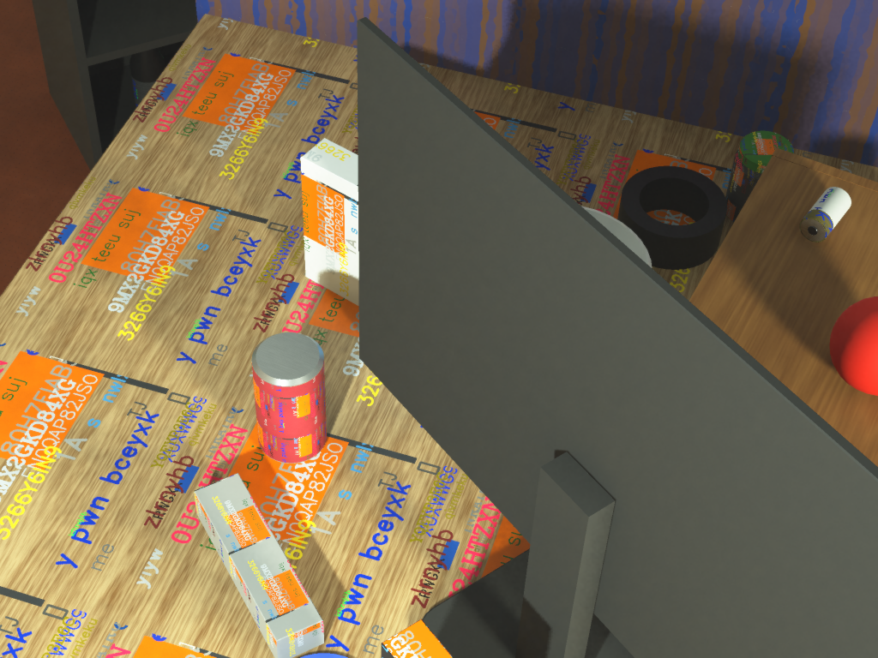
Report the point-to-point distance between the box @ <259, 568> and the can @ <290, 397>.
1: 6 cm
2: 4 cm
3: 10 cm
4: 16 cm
4: 16 cm
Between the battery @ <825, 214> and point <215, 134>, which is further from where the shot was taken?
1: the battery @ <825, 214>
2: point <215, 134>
2: point <215, 134>
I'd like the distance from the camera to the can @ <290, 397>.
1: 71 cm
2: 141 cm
2: 141 cm
